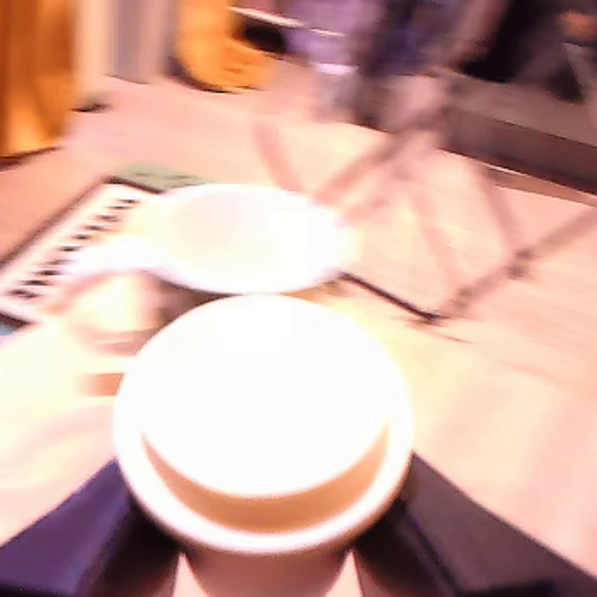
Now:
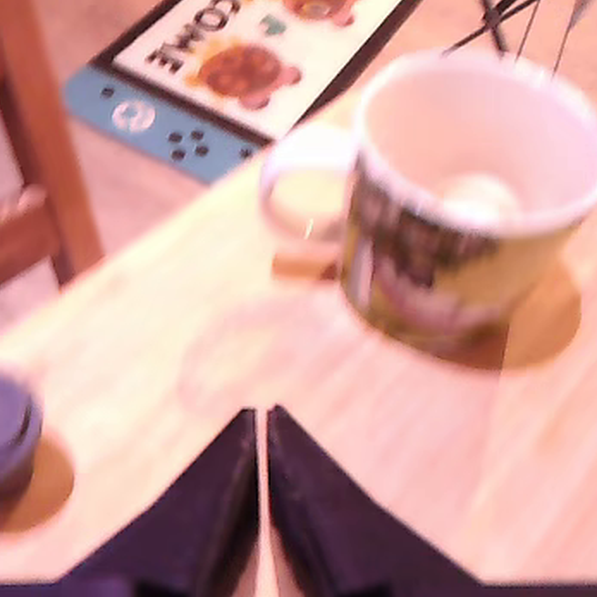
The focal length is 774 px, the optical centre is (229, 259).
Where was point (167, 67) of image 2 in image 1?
[18, 299]
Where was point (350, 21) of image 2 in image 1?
hidden
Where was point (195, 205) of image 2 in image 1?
[14, 343]
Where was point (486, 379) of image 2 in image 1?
hidden
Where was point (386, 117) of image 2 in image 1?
[167, 236]
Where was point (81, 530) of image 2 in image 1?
out of view
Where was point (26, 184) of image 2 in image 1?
out of view
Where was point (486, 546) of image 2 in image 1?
hidden
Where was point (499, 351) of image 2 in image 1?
hidden
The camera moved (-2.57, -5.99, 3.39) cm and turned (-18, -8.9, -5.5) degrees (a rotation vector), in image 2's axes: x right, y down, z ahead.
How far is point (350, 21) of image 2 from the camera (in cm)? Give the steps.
Match in image 1: hidden, so can't triangulate
Estimated depth ~ 161.5 cm
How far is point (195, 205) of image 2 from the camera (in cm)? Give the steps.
Match in image 1: (14, 343)
Lens distortion: small
With the camera's turn undone = (14, 343) rotated by (18, 8.9, 5.5) degrees = (142, 83)
Parallax in y = 83 - 205 = -122 px
Pixels from centre = 83 - 259 = -176 px
Depth = (focal length * move down - pixels from centre * move ahead) / parallax = (774 * (-5.99) - (-176) * 3.39) / (-122) = (-4636.26 - (-596.64)) / (-122) = -4039.62 / (-122) = 33.1 cm
